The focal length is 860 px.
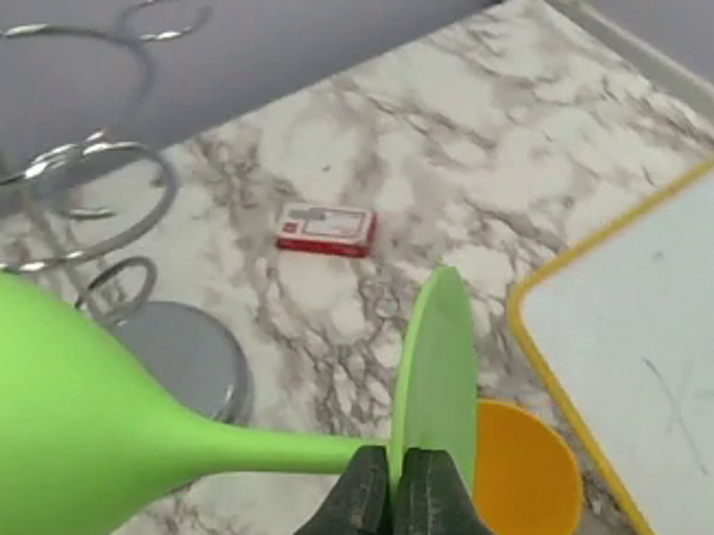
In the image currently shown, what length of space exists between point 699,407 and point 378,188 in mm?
334

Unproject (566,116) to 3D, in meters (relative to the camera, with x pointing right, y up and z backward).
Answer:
(0.177, 0.126, -0.725)

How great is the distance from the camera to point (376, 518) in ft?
0.347

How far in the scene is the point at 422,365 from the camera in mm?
150

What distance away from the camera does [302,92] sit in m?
0.784

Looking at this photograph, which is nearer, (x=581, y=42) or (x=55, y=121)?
(x=55, y=121)

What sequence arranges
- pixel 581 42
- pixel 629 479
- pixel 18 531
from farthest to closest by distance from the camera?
pixel 581 42 → pixel 629 479 → pixel 18 531

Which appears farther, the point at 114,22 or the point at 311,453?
the point at 114,22

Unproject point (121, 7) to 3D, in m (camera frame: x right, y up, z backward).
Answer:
(-0.180, 0.199, -0.706)

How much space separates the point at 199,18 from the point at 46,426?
2.049ft

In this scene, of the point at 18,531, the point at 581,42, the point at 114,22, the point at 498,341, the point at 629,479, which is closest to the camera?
the point at 18,531

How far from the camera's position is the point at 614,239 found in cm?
44.2

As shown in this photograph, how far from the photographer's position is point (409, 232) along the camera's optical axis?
656 millimetres

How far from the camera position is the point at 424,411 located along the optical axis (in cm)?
15.0

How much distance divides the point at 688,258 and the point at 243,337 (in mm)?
306

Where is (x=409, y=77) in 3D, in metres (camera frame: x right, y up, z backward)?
(0.048, 0.167, -0.783)

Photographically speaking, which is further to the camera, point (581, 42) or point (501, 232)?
point (581, 42)

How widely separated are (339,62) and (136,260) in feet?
1.010

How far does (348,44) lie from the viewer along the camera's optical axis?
32.87 inches

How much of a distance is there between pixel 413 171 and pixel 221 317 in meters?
0.197

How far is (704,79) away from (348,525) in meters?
0.733

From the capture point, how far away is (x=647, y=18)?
2.555ft

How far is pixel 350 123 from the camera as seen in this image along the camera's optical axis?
0.749 m
